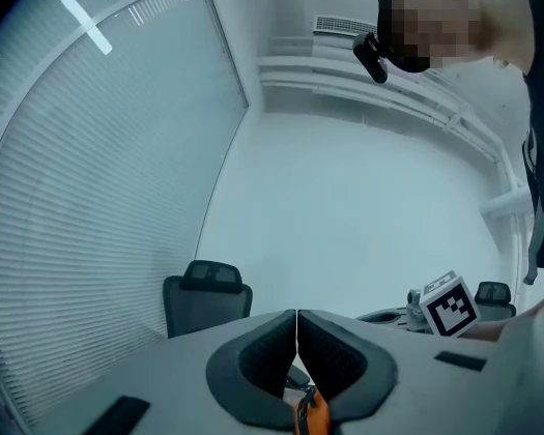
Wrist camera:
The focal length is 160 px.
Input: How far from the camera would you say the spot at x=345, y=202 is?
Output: approximately 1.24 metres
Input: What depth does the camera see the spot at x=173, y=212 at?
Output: approximately 0.86 metres
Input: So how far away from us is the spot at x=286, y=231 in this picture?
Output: approximately 1.24 metres
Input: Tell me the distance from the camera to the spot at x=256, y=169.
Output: approximately 1.47 metres
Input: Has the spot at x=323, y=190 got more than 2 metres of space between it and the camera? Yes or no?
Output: no
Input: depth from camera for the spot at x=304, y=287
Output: approximately 1.10 metres
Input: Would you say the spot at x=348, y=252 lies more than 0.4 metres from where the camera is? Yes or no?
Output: yes
